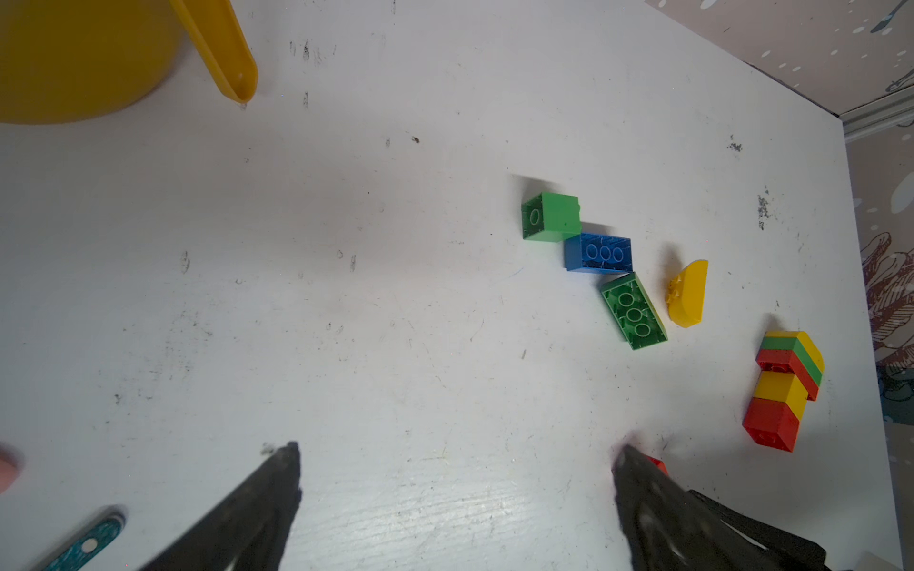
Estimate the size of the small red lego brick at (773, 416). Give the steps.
True size ~ 5.0 cm
Edges: (766, 446), (777, 401)
Size in pixels = sqrt((777 - 766)**2 + (446 - 401)**2) = 46 px
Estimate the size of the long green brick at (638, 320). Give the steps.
True size ~ 6.9 cm
Edges: (616, 279), (651, 344)
Size in pixels = sqrt((651 - 616)**2 + (344 - 279)**2) = 74 px
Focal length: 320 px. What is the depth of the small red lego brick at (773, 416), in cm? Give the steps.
Distance from the camera = focal length * true size / size in pixels = 320 * 5.0 / 46 = 34.8 cm
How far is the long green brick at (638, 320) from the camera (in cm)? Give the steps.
Distance from the camera = focal length * true size / size in pixels = 320 * 6.9 / 74 = 29.8 cm
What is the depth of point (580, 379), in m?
0.30
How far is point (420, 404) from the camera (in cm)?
23.9
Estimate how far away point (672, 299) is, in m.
0.34
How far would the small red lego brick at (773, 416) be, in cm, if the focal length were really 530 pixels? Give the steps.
Distance from the camera = focal length * true size / size in pixels = 530 * 5.0 / 46 = 57.6 cm
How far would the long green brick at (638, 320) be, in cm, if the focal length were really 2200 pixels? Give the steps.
Distance from the camera = focal length * true size / size in pixels = 2200 * 6.9 / 74 = 205.1 cm
